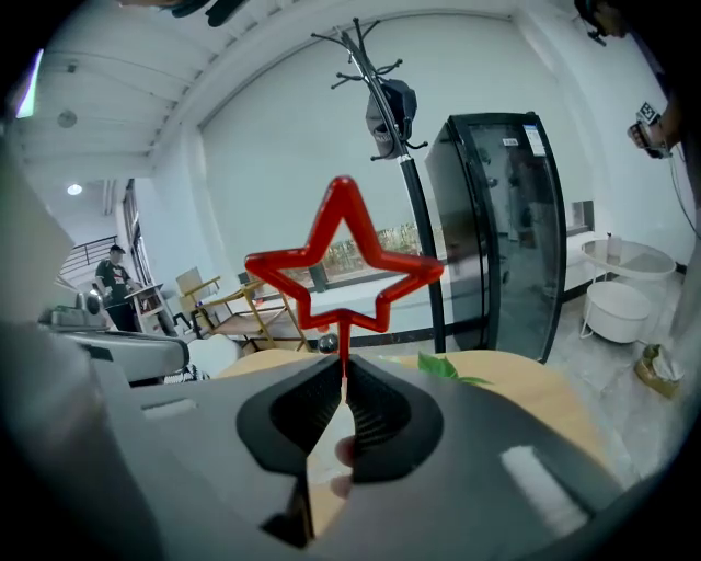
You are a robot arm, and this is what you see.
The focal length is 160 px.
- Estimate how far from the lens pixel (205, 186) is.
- 120.4 cm.
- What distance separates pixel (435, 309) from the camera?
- 58.1 cm.
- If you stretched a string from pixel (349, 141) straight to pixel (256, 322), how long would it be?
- 126.1 cm.
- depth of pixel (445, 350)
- 61.4 cm.
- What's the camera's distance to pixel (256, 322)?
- 90.7 cm.
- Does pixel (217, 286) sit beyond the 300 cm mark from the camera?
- No.
